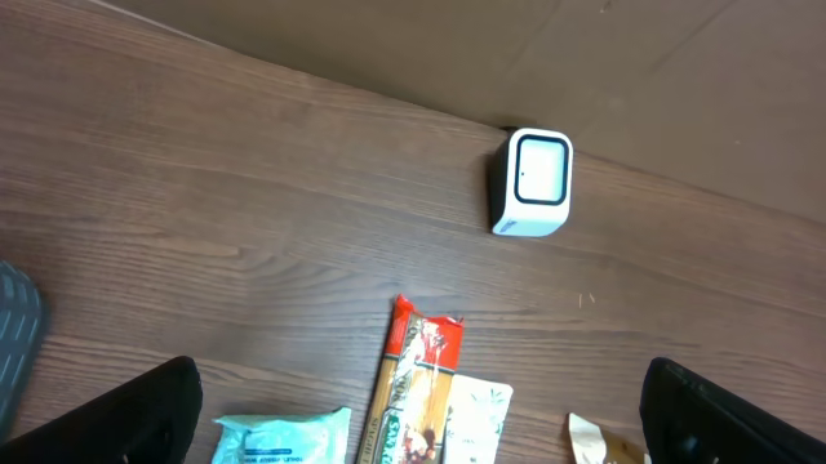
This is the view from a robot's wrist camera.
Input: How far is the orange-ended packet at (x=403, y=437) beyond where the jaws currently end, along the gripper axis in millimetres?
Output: Approximately 223 mm.
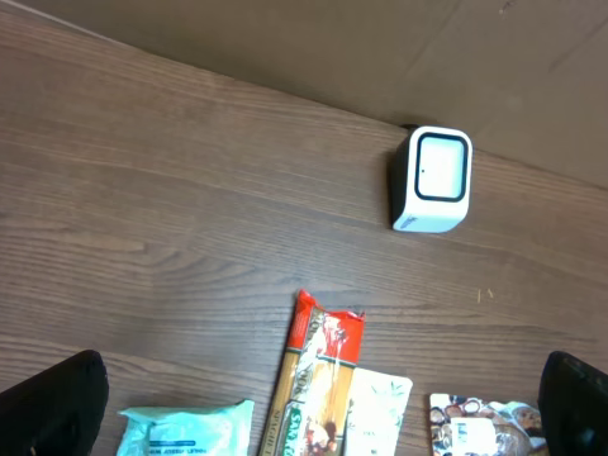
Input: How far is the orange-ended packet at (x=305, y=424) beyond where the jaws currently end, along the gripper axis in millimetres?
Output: Approximately 226 mm.
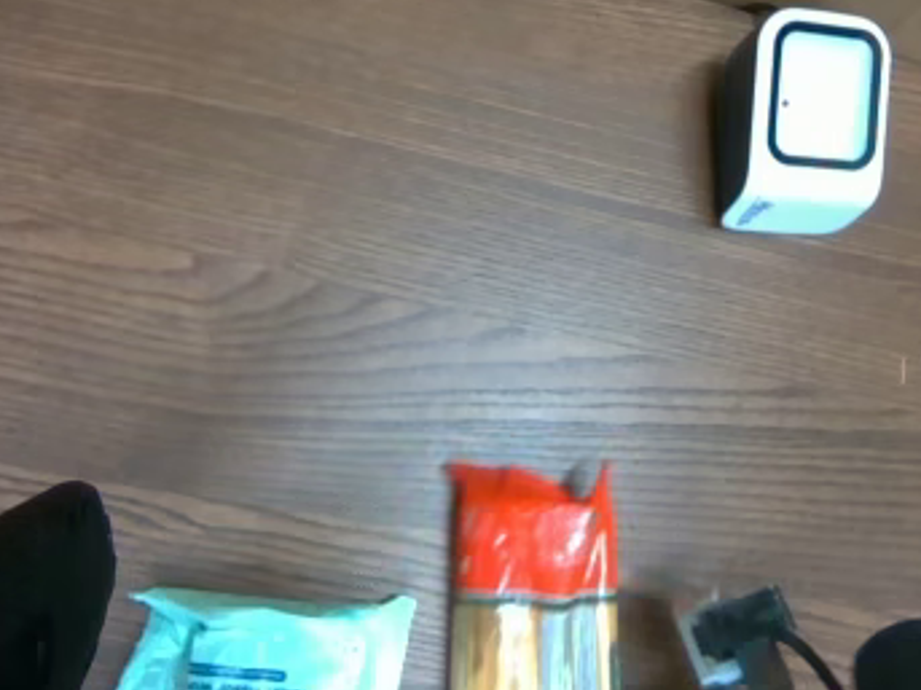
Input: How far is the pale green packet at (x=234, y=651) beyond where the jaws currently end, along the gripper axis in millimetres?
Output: Approximately 204 mm.
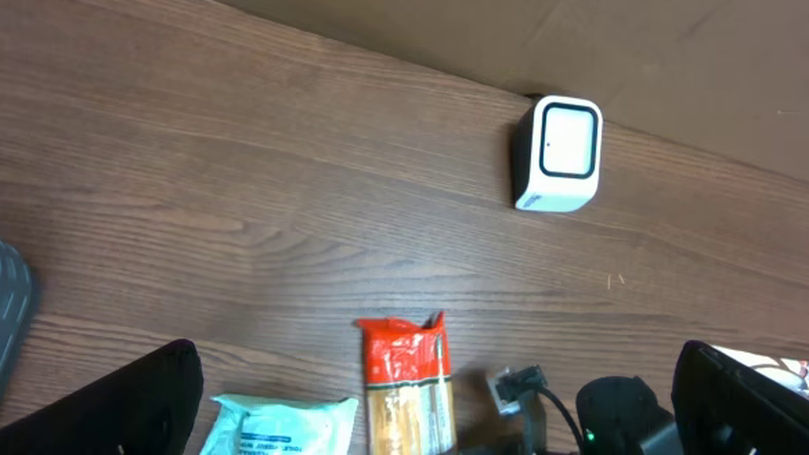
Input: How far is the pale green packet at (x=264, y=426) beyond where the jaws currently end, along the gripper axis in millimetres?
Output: Approximately 204 mm.
